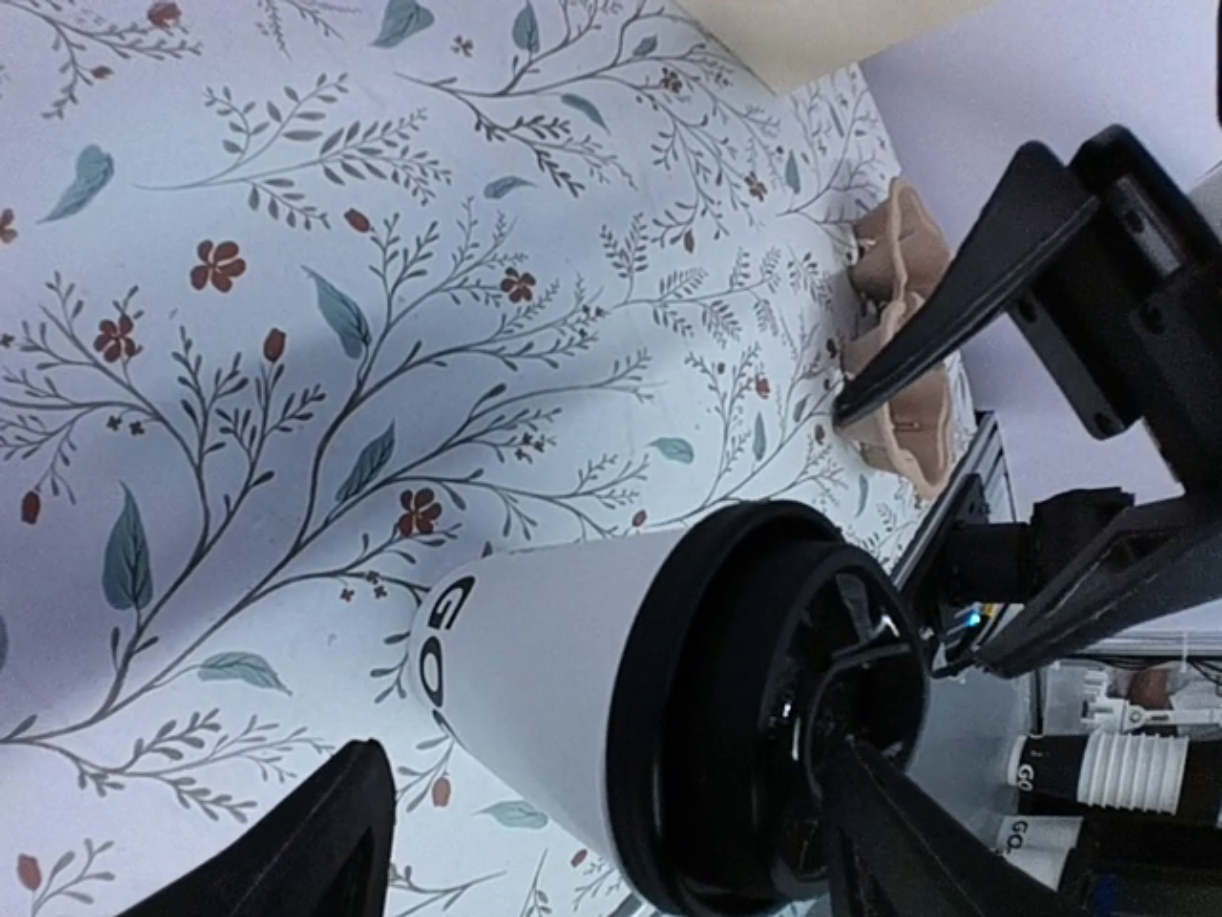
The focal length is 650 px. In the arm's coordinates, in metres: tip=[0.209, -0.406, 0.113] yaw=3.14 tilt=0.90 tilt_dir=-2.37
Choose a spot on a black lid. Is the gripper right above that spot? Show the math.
Black lid: at (745, 669)
Going straight down, the gripper lands at: (607, 778)
Gap right in the image ≈ 0.016 m
Gap up in the image ≈ 0.017 m
Image right, in the arm's axes = (cos(yaw), sin(yaw)) = (cos(3.14), sin(3.14)) = (-1.000, 0.002)
Image up, in the arm's axes = (-sin(yaw), cos(yaw)) = (-0.002, -1.000)
Move = gap right · image right + gap up · image up = 0.016 · (-1.000, 0.002) + 0.017 · (-0.002, -1.000) = (-0.016, -0.017) m
New position = tip + move = (0.209, -0.406) + (-0.016, -0.017) = (0.193, -0.423) m
Distance to move = √((-0.016)² + (-0.017)²) = 0.023 m
Lined up (within 0.02 m)? 0.023 ≥ 0.02, so no
